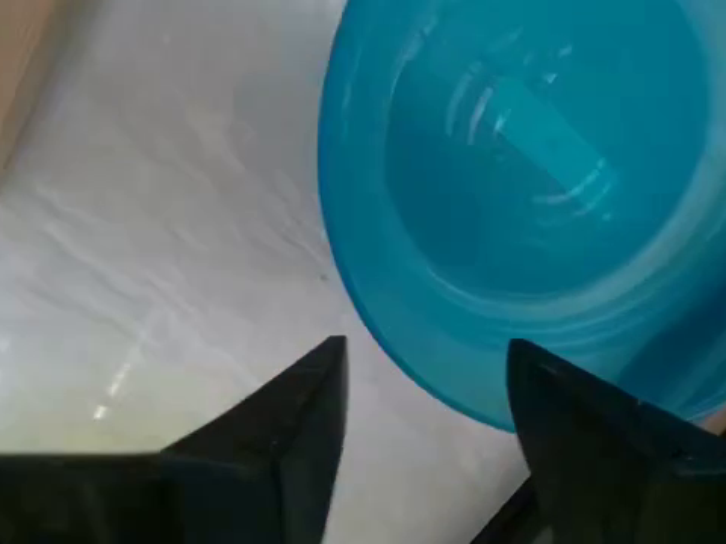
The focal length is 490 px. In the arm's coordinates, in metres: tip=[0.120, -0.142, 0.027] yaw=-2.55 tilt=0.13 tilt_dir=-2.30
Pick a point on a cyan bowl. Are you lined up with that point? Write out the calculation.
Cyan bowl: at (560, 198)
Going straight down, the gripper lands at: (405, 300)
Error right in the picture ≈ 0.048 m
Error up in the picture ≈ 0.027 m
Picture right, in the arm's axes = (cos(yaw), sin(yaw)) = (cos(-2.55), sin(-2.55)) = (-0.830, -0.558)
Picture up, in the arm's axes = (-sin(yaw), cos(yaw)) = (0.558, -0.830)
Move = error right × picture right + error up × picture up = 0.048 × (-0.830, -0.558) + 0.027 × (0.558, -0.830) = (-0.025, -0.049) m
New position = tip + move = (0.120, -0.142) + (-0.025, -0.049) = (0.095, -0.191) m
Length of the move = √((-0.025)² + (-0.049)²) = 0.055 m
Lined up (within 0.02 m)? 0.055 ≥ 0.02, so no
